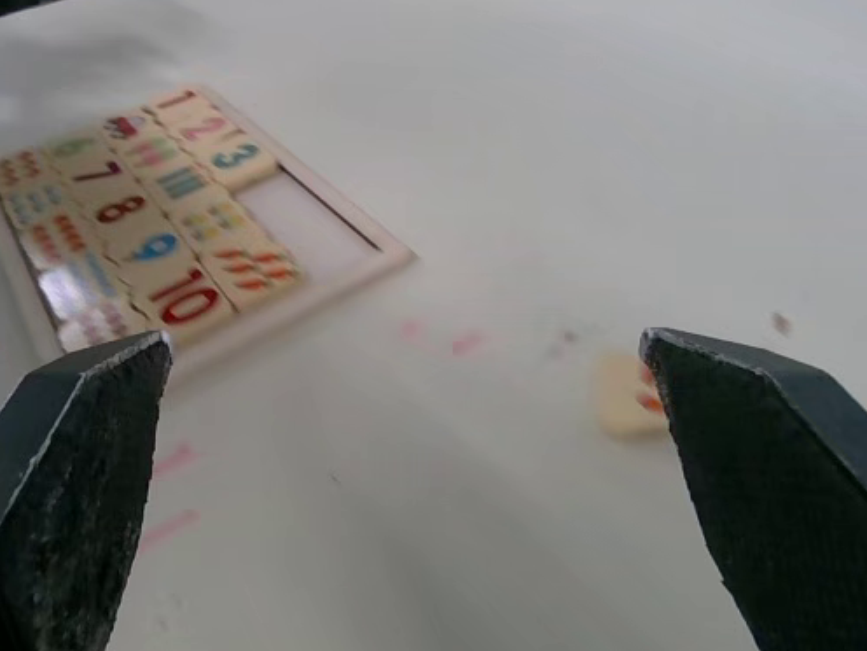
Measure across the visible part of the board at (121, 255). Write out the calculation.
Physical size: about 12.9 cm
Edge pixels: (15, 298), (319, 177)
Apparent size = sqrt((319 - 15)^2 + (298 - 177)^2) = 327 px
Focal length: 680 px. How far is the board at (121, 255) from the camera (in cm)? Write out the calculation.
Depth = focal length * physical size / apparent size = 680 * 12.9 / 327 = 26.8 cm
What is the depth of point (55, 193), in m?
0.308
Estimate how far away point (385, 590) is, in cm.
15.6
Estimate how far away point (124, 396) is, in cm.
8.2
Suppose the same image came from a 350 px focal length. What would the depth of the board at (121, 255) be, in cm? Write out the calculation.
Depth = focal length * physical size / apparent size = 350 * 12.9 / 327 = 13.8 cm
